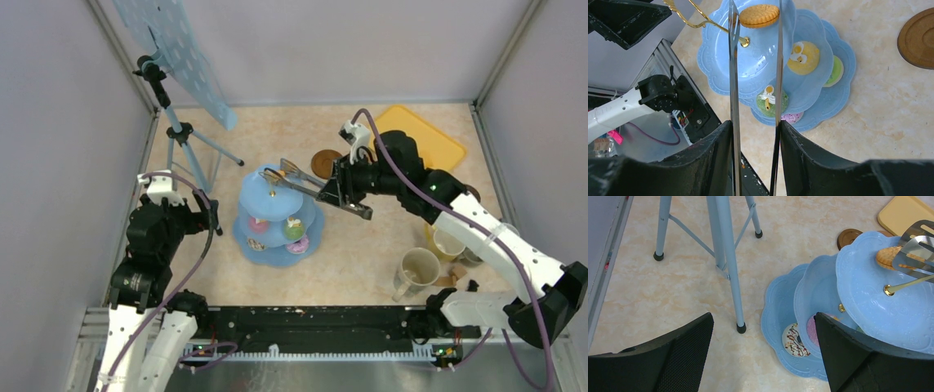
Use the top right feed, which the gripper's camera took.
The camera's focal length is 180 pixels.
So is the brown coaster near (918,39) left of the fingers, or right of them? Right.
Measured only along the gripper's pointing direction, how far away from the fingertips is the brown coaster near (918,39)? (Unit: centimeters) Something like 20.0 cm.
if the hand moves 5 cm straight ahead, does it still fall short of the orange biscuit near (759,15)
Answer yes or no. Yes.
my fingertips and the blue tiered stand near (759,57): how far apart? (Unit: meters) It's 0.104 m.
